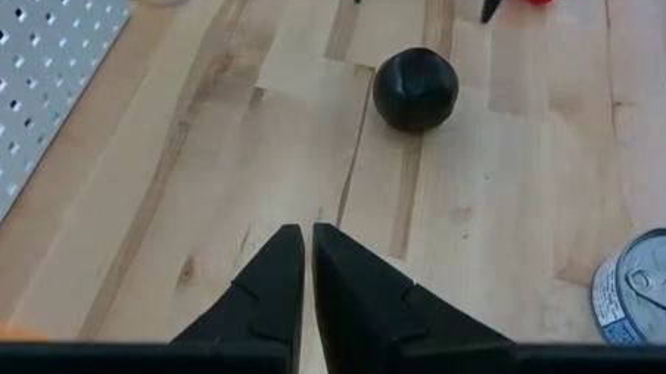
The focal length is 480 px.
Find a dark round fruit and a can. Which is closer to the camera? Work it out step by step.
Dark round fruit: pixel (414, 80), depth ~ 31.2 cm
Can: pixel (660, 292), depth ~ 24.9 cm
Depths: 24.9 < 31.2
Answer: can
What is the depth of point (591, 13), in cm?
40.6
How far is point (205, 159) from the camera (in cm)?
33.7
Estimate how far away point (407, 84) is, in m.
0.312
